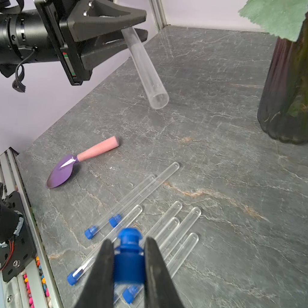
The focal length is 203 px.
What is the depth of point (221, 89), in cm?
46.3
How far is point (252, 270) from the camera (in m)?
0.254
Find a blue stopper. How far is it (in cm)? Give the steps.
Location: (128, 262)
Edge pixels: (115, 255), (143, 256)
Size in pixels = √((143 - 115)² + (256 - 255)²) = 28 px
Real size ≈ 1.1 cm
Depth = focal length × real size / size in pixels = 203 × 1.1 / 28 = 8.0 cm
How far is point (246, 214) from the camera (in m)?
0.294
